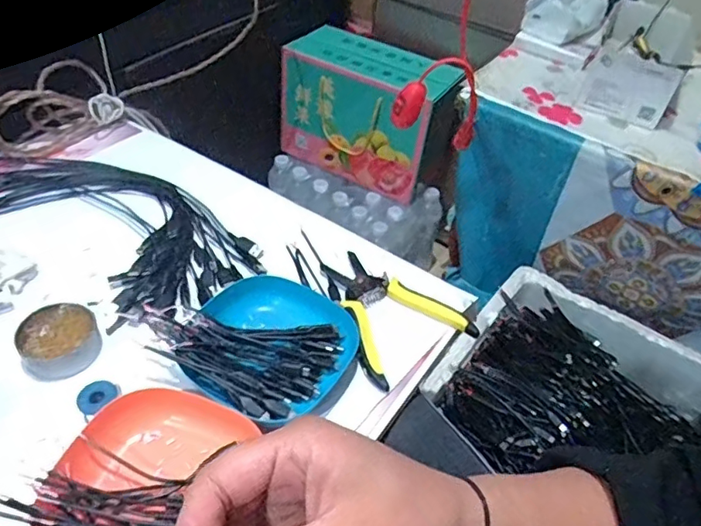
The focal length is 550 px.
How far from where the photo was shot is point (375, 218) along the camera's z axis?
110.4cm

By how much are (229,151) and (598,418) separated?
0.877 metres

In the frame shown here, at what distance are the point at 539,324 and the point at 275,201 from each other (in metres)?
0.452

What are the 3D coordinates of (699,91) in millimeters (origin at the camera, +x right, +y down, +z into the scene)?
(563, -277, 896)

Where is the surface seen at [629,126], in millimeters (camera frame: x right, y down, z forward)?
(408, -200, 810)

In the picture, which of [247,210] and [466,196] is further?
[466,196]

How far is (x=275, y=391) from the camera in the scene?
1.507 ft

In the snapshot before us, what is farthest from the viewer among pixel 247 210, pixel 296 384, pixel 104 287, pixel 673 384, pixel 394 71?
pixel 394 71

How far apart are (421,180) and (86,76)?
0.643m

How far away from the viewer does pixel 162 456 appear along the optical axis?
0.427 metres

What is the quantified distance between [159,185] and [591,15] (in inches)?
29.71

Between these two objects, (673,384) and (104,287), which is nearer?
(104,287)

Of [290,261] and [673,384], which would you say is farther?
[673,384]

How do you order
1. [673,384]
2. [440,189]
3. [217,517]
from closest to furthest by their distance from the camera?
[217,517], [673,384], [440,189]

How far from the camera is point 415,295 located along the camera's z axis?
55.3cm

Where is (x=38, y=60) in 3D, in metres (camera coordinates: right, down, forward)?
(-0.393, -0.255, 0.698)

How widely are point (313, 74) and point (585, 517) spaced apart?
912mm

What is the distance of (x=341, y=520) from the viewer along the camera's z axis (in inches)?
8.52

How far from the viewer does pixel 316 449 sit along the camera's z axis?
22.9 centimetres

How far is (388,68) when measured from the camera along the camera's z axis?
1.017 metres

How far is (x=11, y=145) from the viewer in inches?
26.63

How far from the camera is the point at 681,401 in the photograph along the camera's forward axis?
0.848m

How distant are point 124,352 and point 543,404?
51.3 centimetres
